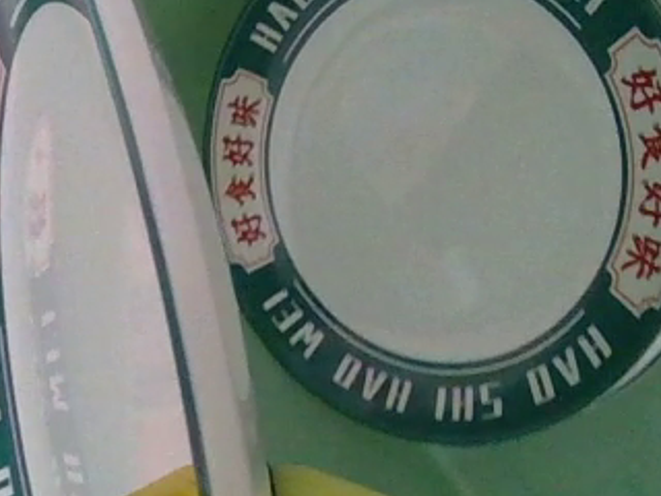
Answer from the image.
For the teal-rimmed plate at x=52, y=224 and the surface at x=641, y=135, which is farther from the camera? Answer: The surface at x=641, y=135 is deeper.
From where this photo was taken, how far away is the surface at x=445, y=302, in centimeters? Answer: 28 cm from the camera.
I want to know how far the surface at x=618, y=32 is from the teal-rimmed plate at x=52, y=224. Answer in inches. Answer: About 6 in, straight-line.
